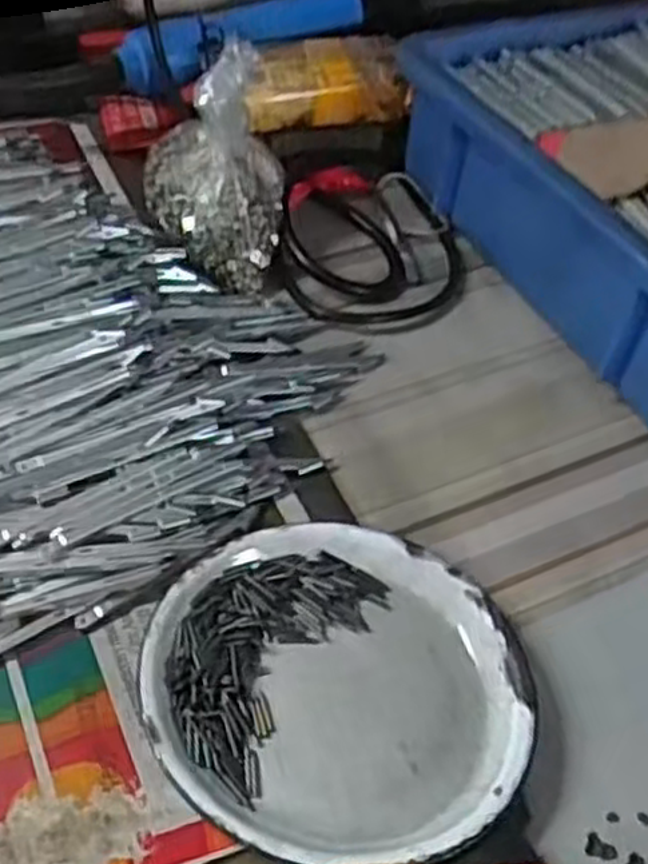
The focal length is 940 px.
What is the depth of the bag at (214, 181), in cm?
48.4
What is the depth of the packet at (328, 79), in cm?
54.3
